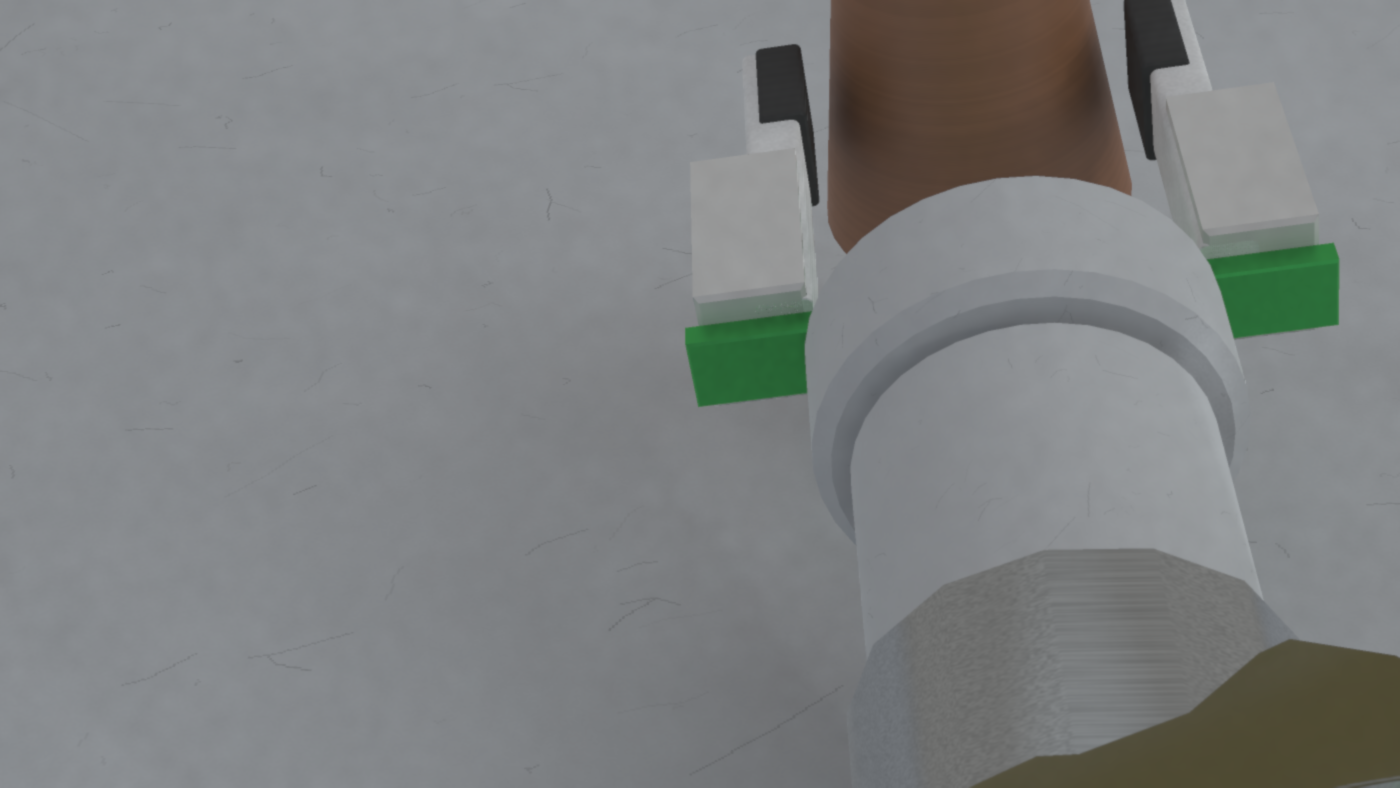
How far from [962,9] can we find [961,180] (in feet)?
0.129

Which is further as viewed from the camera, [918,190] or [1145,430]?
[918,190]

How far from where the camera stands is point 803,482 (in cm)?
55.9

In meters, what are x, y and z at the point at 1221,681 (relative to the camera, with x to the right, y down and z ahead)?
(0.075, 0.041, 0.359)

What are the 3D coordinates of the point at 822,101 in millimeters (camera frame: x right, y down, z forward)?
(36, -86, 734)

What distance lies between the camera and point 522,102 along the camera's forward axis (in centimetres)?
73.2

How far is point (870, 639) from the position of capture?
40.5cm

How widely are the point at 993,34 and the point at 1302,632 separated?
0.451 feet

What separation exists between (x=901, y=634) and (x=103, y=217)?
0.354m

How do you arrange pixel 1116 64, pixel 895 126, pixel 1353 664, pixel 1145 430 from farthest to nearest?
pixel 1116 64 > pixel 895 126 > pixel 1145 430 > pixel 1353 664

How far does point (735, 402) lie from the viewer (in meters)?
0.481

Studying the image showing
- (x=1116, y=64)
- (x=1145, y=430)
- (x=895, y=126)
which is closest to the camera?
(x=1145, y=430)

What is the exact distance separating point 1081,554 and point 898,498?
4.4 cm

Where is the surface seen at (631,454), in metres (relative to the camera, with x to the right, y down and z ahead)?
(-0.016, 0.014, 0.569)

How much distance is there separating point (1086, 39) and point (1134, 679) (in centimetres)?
20.9

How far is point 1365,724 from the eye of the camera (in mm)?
340

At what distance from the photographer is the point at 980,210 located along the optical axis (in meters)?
0.438

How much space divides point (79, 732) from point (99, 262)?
195mm

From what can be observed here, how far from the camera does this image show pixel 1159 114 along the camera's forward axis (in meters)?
0.504

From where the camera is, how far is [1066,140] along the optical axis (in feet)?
1.740

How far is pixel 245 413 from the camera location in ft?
1.915

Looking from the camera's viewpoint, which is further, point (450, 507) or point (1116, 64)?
point (1116, 64)
